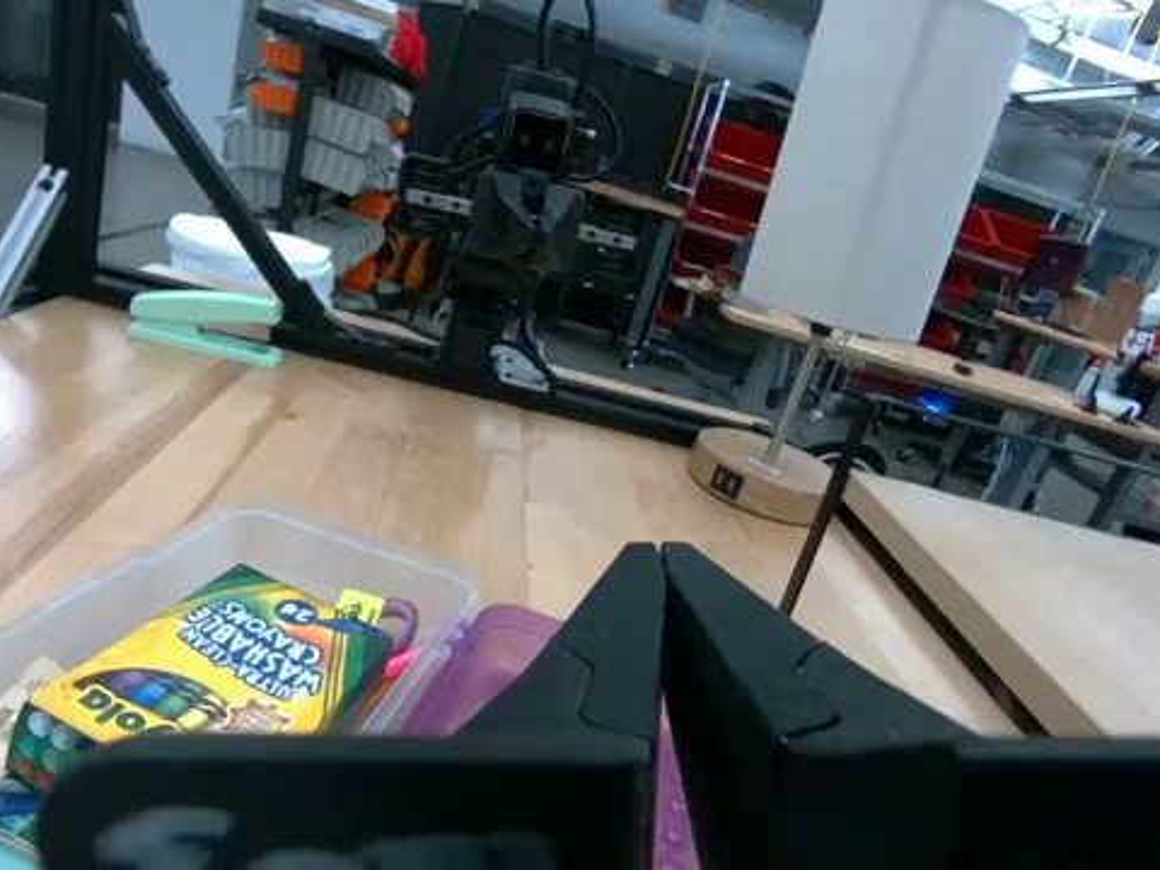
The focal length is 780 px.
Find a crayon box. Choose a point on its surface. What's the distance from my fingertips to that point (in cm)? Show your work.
Where the fingertips would meet: at (655, 571), depth: about 10.9 cm
Crayon box: at (262, 660), depth: about 27.2 cm
Forward = object depth - fingertip depth = 27.2 - 10.9 = 16.3 cm
Right of the fingertips: about -12.1 cm
Down from the fingertips: about 5.9 cm
Distance = sqrt(forward^2 + right^2 + down^2) = sqrt(16.3^2 + (-12.1)^2 + 5.9^2) = 21.1 cm
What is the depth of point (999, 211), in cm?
459.3
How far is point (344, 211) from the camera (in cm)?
291.5
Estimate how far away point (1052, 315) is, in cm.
368.9
